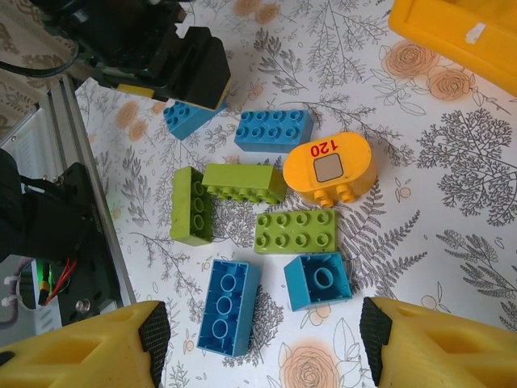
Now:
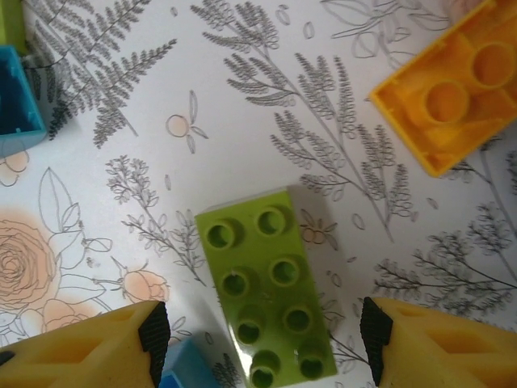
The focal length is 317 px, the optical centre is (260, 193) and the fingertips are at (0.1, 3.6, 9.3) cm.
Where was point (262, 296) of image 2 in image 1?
out of view
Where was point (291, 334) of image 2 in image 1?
out of view
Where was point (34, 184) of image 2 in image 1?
[332, 326]
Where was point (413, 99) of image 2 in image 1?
out of view
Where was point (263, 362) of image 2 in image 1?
out of view
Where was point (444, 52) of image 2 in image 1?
out of view
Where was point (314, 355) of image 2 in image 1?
out of view
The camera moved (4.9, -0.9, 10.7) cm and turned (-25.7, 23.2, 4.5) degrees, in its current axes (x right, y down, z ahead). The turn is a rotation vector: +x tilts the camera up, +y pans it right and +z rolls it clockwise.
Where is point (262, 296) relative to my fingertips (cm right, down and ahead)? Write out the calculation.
Same point in image 1: out of view, so can't triangulate
Depth: about 10.0 cm
Right of the camera = (x - centre x) * depth / focal length = (262 - 260) * 10.0 / 317 = 0.1 cm
Down from the camera = (y - centre y) * depth / focal length = (296 - 193) * 10.0 / 317 = 3.2 cm
From the fingertips = (right, down, depth) - fingertips = (0.1, 3.2, 10.0) - (0.1, 3.6, 9.3) = (0.0, -0.4, 0.7) cm
Would the fingertips close on that exact spot? maybe
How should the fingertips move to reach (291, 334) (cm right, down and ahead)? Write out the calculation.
Same point in image 1: out of view, so can't triangulate
Depth: about 10.1 cm
Right of the camera = (x - centre x) * depth / focal length = (291 - 260) * 10.1 / 317 = 1.0 cm
Down from the camera = (y - centre y) * depth / focal length = (334 - 193) * 10.1 / 317 = 4.5 cm
From the fingertips = (right, down, depth) - fingertips = (1.0, 4.5, 10.1) - (0.1, 3.6, 9.3) = (0.9, 0.9, 0.8) cm
Would the fingertips close on that exact spot? maybe
